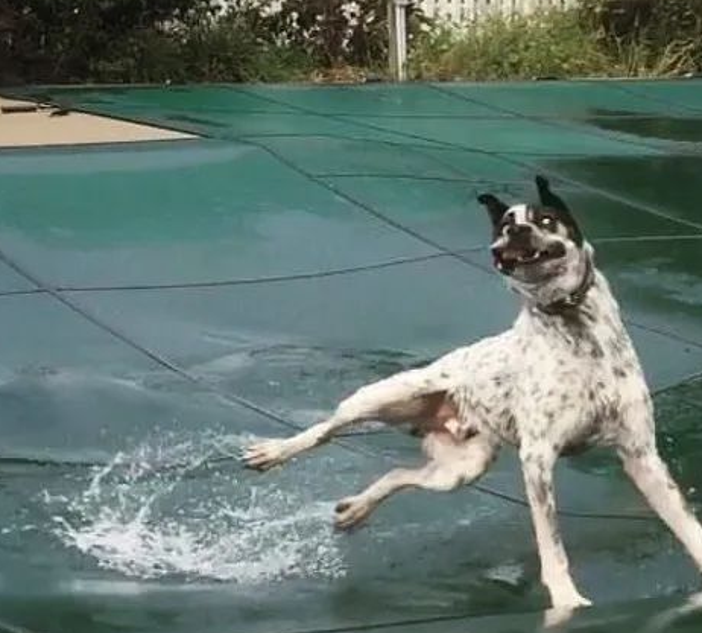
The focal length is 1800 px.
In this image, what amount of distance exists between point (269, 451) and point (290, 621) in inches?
21.0

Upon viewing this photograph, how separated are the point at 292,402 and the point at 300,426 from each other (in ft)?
0.82

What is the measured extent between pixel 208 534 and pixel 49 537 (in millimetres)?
511

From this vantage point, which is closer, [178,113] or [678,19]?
[178,113]

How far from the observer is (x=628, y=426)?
191 inches

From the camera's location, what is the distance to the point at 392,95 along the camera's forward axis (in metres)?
14.4

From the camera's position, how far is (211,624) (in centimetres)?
488

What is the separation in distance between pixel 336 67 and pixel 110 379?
10004 millimetres

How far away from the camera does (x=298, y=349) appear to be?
7826 mm

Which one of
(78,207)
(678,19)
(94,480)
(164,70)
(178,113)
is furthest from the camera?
(678,19)

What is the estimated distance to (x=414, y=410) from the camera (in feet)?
17.6

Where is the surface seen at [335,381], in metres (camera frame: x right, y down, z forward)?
(-0.07, 0.27, 7.47)

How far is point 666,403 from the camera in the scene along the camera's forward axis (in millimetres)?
7271

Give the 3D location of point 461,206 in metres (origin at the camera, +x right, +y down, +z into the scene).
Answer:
(0.62, -0.62, 10.09)

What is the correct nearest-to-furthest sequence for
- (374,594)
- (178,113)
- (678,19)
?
(374,594), (178,113), (678,19)

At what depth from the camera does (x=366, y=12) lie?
17.3 metres

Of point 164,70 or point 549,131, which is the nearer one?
point 549,131

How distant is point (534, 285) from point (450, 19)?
13.9 metres

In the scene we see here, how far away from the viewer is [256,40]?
16.6 metres

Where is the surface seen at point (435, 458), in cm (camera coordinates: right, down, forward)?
(25, 42, 539)

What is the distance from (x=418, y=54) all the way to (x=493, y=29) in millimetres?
799

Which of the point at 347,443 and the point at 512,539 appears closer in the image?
the point at 512,539

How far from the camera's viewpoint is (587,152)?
11869 mm
